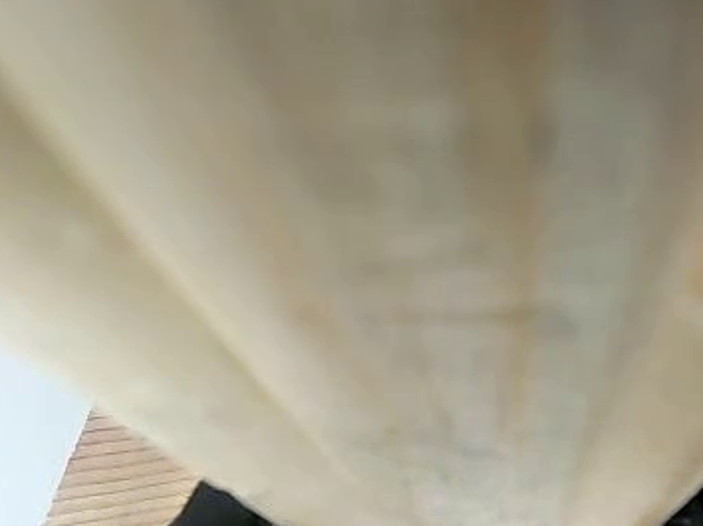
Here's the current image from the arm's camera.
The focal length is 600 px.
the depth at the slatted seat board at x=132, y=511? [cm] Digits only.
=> 20.8
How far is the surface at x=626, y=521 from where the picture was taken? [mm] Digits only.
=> 61
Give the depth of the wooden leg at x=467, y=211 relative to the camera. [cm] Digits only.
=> 4.4
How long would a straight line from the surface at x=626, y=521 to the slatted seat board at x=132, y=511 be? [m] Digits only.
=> 0.188
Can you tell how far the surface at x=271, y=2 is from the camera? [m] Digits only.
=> 0.042
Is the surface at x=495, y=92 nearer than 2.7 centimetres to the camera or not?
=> nope
